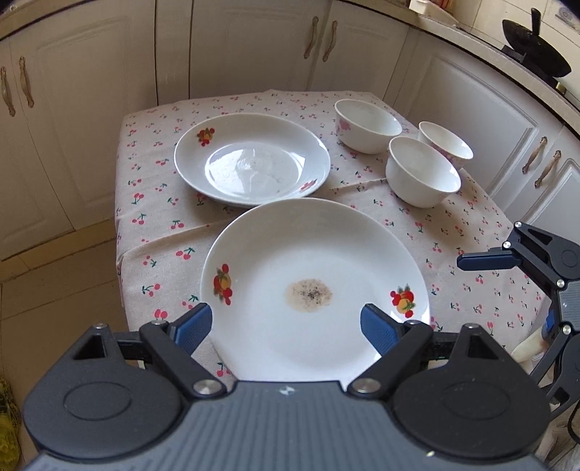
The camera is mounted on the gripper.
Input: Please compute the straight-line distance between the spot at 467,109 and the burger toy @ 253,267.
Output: I can't find the burger toy in this picture.
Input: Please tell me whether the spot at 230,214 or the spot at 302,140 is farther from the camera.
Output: The spot at 302,140.
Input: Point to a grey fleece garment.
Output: This image doesn't seem to have a grey fleece garment in it.
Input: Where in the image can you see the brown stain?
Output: 309,295
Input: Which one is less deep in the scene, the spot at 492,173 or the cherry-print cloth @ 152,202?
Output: The cherry-print cloth @ 152,202.
